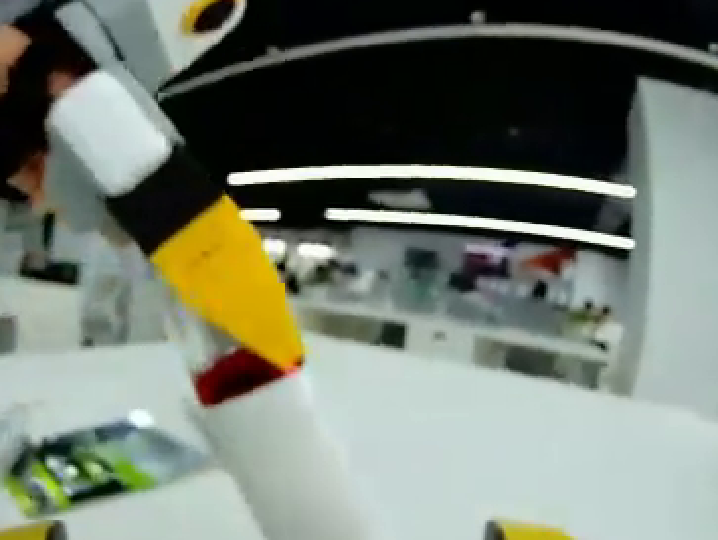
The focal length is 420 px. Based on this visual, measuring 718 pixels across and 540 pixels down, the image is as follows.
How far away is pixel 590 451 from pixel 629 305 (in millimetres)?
2681

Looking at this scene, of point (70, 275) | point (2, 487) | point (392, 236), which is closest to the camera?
point (2, 487)

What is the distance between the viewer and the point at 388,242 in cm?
554.8

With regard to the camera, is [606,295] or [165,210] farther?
[606,295]

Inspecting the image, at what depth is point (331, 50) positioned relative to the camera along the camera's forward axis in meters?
2.887

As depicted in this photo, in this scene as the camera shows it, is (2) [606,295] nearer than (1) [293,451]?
No

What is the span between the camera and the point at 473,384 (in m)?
0.736

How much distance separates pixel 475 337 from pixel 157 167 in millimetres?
2426

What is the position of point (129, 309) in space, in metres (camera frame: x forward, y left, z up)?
(3.189, 1.943, -0.290)

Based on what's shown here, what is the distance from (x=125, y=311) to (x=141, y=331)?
0.224 metres

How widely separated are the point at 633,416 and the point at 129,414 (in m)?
0.808

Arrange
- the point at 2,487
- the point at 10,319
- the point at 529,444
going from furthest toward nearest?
1. the point at 10,319
2. the point at 529,444
3. the point at 2,487

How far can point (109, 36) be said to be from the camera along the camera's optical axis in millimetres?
111

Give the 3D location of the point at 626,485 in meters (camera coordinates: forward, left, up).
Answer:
(0.318, -0.281, -0.192)

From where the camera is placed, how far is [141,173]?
0.087 metres

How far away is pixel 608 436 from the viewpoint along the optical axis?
489 mm

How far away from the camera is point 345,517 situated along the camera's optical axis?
114 mm

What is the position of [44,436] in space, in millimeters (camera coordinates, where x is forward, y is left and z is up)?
(253, 256, -130)

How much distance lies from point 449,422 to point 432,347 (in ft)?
6.491

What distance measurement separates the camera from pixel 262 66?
315.5cm

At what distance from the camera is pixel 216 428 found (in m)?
0.106

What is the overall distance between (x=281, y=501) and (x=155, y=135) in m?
0.107
